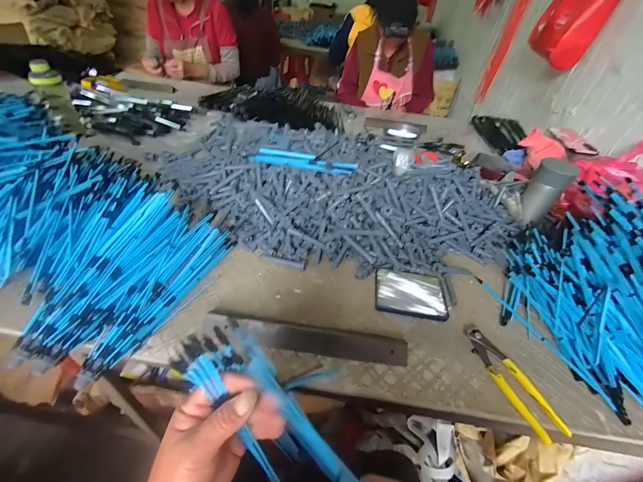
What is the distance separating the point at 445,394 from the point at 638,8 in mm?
1091

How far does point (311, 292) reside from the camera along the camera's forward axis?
535 millimetres

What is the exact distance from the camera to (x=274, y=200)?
0.626 meters

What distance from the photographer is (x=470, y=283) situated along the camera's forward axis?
23.18 inches

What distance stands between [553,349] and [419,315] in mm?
218

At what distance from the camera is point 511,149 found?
1031 mm

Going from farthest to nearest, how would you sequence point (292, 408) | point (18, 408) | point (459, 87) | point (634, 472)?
point (459, 87), point (18, 408), point (634, 472), point (292, 408)

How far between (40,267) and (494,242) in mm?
854

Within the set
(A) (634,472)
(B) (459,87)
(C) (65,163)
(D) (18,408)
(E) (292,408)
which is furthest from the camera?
(B) (459,87)

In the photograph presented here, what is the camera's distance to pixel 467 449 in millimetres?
849

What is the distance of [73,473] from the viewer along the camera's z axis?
0.888 metres

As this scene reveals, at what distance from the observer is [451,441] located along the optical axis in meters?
0.831

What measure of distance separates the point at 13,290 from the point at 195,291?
0.289m

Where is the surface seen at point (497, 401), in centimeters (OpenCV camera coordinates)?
(25.0, 22.7, 42.2)

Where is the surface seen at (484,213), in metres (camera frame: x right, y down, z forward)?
(0.382, -0.065, 0.695)

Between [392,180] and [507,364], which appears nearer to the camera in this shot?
[507,364]

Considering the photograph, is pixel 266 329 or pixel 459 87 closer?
pixel 266 329

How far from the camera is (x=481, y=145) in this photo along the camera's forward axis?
1.092 meters

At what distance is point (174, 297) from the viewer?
0.479 m

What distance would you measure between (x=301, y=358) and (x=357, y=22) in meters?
1.941

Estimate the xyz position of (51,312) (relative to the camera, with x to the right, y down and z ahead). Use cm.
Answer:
(-35.2, 9.3, 38.4)

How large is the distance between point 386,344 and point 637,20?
41.76 inches

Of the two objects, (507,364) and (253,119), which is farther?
(253,119)
